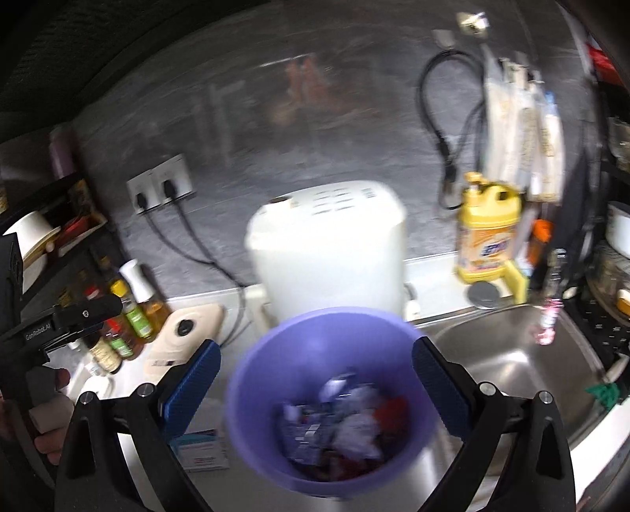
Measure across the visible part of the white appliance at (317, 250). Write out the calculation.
Physical size ~ 18.6 cm
Endpoints: (249, 254), (405, 247)
Size in the image = sqrt((405 - 249)**2 + (254 - 247)**2) = 156 px
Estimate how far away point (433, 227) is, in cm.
48.0
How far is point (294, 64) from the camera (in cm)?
31.4
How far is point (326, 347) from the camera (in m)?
0.285
